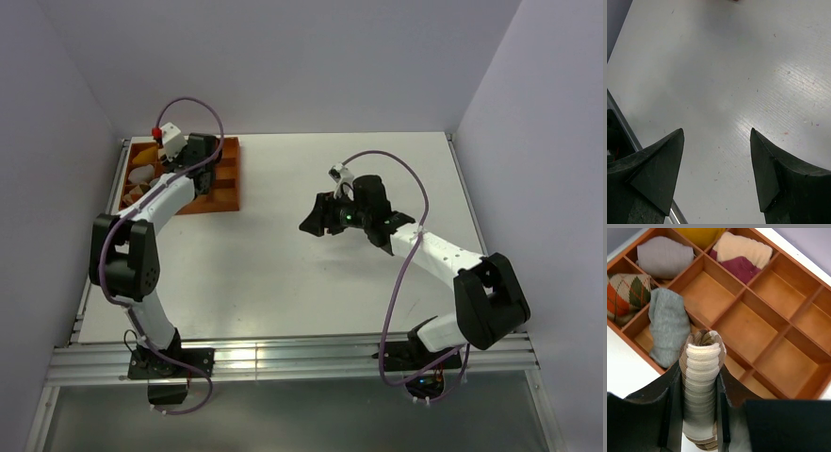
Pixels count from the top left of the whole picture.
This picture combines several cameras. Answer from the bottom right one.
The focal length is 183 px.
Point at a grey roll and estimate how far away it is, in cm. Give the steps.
Pixel: (664, 257)
Endpoints: (636, 248), (687, 267)
Size in pixels = √((687 − 636)² + (267 − 248)²) = 54 px
Real size ≈ 7.7 cm
Depth = focal length × real size / size in pixels = 183 × 7.7 / 54 = 26.1 cm
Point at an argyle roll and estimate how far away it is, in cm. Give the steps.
Pixel: (621, 293)
Endpoints: (607, 274), (640, 309)
Size in pixels = √((640 − 607)² + (309 − 274)²) = 48 px
Real size ≈ 6.6 cm
Depth = focal length × real size / size in pixels = 183 × 6.6 / 48 = 25.2 cm
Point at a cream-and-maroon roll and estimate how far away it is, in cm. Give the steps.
Pixel: (740, 253)
Endpoints: (720, 236), (762, 268)
Size in pixels = √((762 − 720)² + (268 − 236)²) = 53 px
Real size ≈ 7.9 cm
Depth = focal length × real size / size in pixels = 183 × 7.9 / 53 = 27.3 cm
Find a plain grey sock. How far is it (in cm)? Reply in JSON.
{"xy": [669, 323], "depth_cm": 24.3}
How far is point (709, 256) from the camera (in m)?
0.274
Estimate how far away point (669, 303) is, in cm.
23.7
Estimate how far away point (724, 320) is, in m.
0.298
